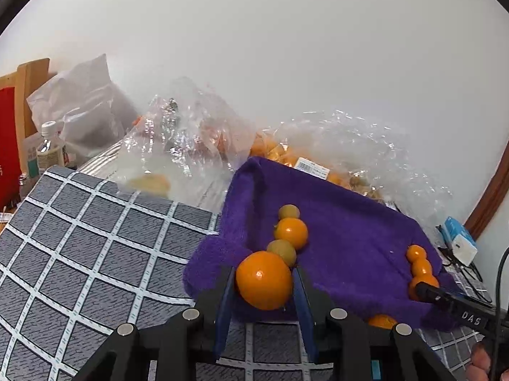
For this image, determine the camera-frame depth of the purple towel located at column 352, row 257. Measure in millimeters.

About 248 mm.

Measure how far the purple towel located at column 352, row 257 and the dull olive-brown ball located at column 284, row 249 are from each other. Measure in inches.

About 4.3 in.

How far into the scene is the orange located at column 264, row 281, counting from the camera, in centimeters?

About 10.3 cm.

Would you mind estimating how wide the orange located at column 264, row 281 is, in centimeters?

About 2.8 cm.

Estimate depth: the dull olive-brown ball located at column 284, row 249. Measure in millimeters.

About 188 mm.

